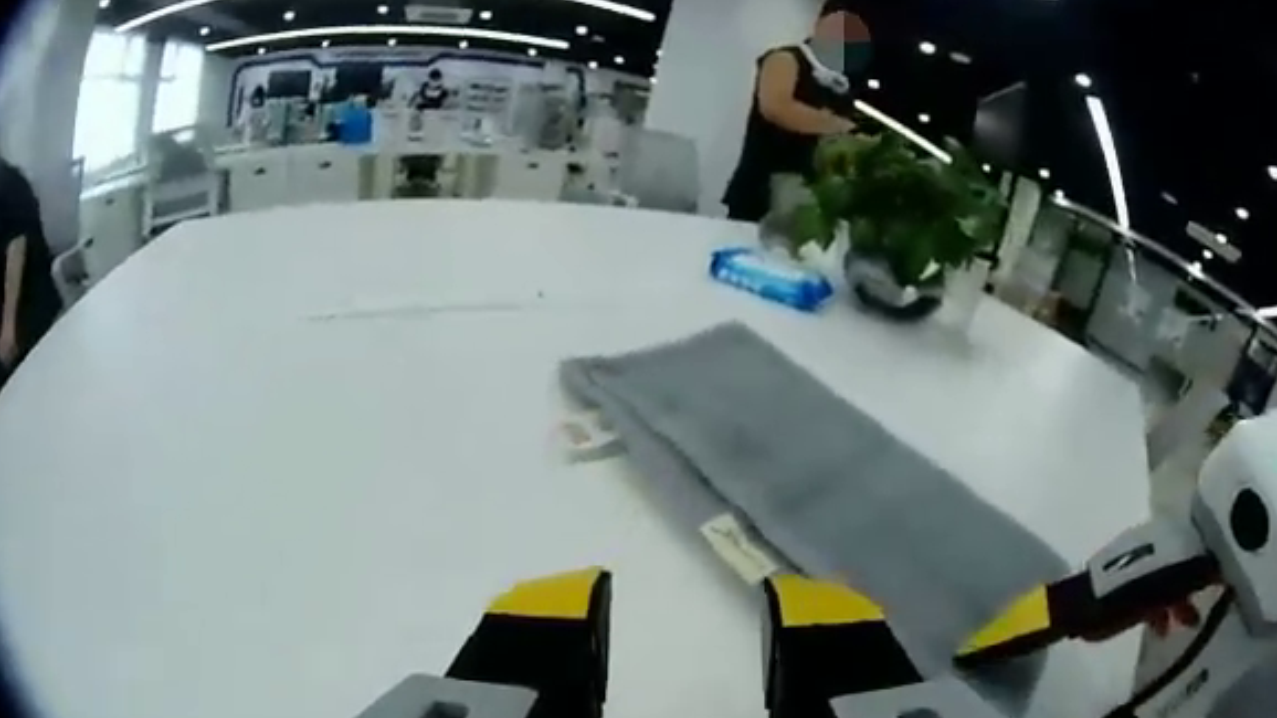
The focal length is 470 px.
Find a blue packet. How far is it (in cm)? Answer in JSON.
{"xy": [739, 266], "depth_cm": 64.4}
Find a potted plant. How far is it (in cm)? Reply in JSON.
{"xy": [920, 215], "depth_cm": 58.5}
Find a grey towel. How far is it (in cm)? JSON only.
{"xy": [730, 425], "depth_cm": 28.9}
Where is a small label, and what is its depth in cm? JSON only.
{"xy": [725, 531], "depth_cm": 21.2}
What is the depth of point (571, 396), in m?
0.308
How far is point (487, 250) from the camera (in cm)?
56.6
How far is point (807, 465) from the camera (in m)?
0.270
